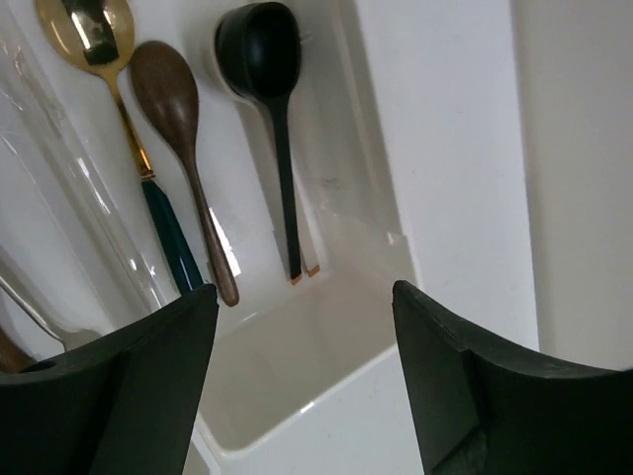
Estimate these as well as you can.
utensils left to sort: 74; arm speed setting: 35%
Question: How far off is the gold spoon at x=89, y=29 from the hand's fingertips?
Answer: 6.4 inches

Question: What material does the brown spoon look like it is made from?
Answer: It looks like it is made of wood.

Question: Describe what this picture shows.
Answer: A dark two-fingered gripper is above a pale tray holding several utensils in a white space.

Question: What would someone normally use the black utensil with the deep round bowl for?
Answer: It is normally used for scooping or measuring out ingredients.

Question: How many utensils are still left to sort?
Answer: 74 utensils

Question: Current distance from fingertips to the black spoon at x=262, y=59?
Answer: 4.8 inches

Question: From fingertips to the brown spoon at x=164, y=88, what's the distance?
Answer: 5.2 inches

